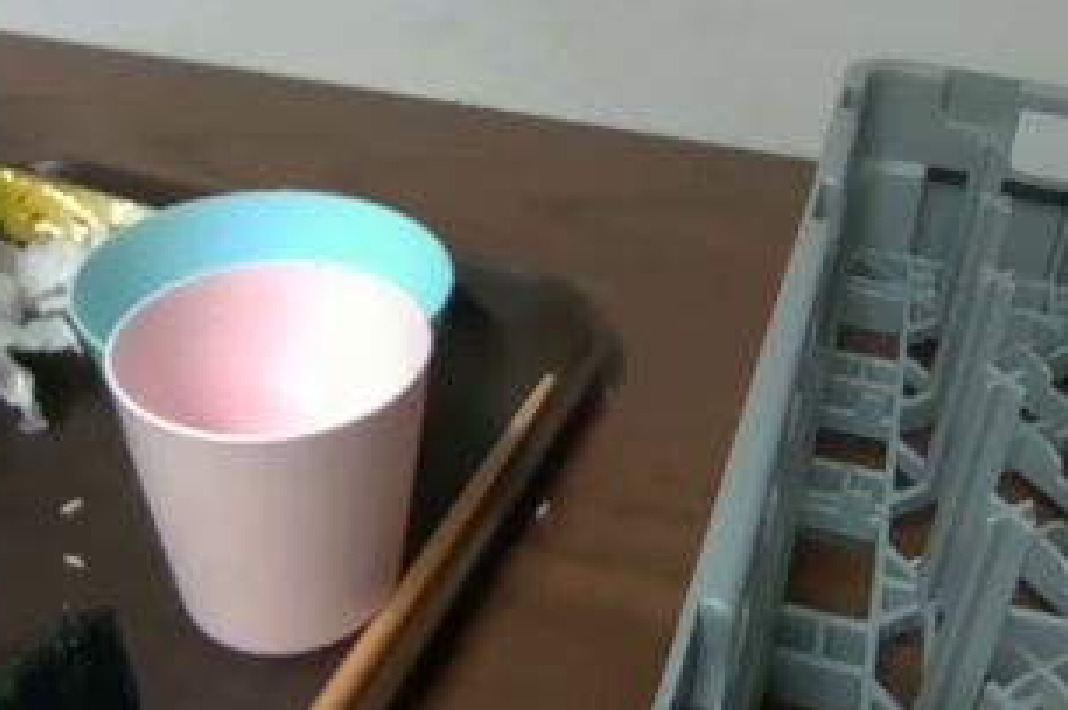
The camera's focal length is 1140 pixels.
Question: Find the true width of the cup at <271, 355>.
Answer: 62 mm

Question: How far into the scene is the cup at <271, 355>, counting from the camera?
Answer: 304 mm

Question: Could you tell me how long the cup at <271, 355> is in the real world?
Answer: 99 mm

